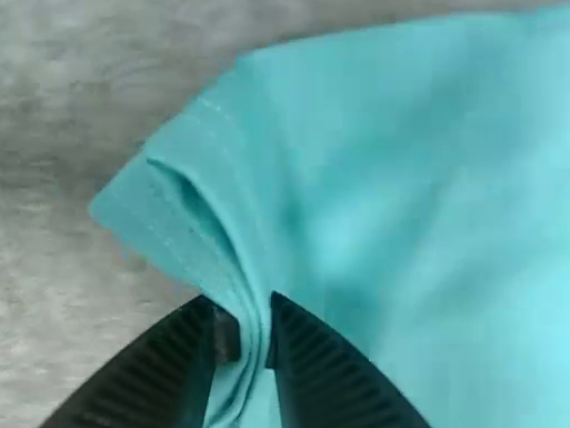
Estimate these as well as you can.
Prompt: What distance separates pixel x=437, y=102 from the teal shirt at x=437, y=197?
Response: They're about 2.5 centimeters apart.

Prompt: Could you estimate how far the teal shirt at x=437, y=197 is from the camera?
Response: Somewhere near 13.1 centimeters.

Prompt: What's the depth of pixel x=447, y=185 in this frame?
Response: Estimated at 13.0 centimeters.

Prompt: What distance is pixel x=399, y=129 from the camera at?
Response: Maybe 12.4 centimeters.

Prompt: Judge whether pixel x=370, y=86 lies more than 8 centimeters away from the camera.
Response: yes

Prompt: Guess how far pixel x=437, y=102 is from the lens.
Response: 12.1 centimeters or so.

